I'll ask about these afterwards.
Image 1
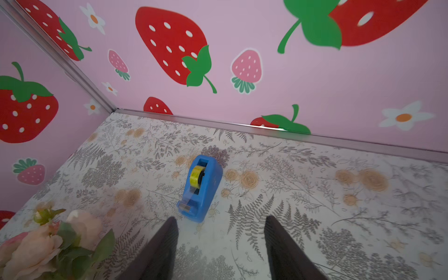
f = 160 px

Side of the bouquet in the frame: left.
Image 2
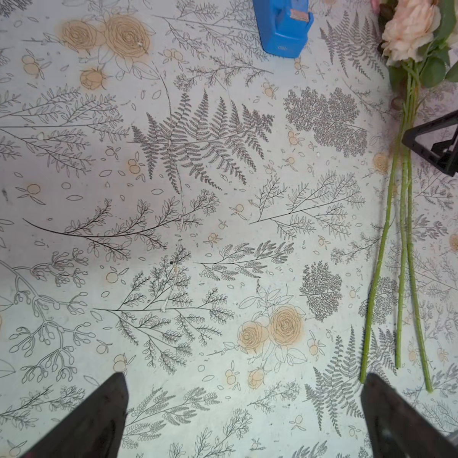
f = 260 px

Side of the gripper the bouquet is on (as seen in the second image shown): right
